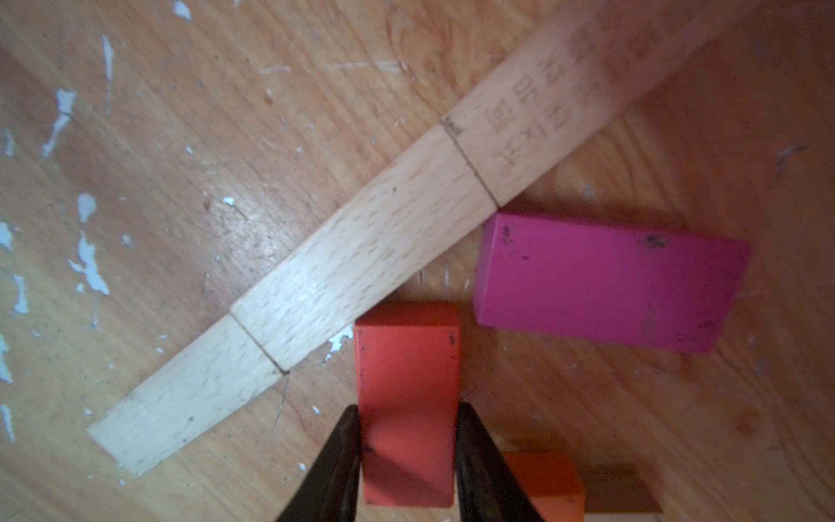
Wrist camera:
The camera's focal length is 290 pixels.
Prompt: Compared with the red block at 407,353, which side edge of the frame is the magenta block at 610,279 closer to, right or left?
Response: Right.

Prompt: Seen by the camera, which item is not farther left, the red block at 407,353 or the orange block at 542,479?
Response: The orange block.

Prompt: Where should a text box go to avoid covering the magenta block at 610,279, right or left?
Response: Left.

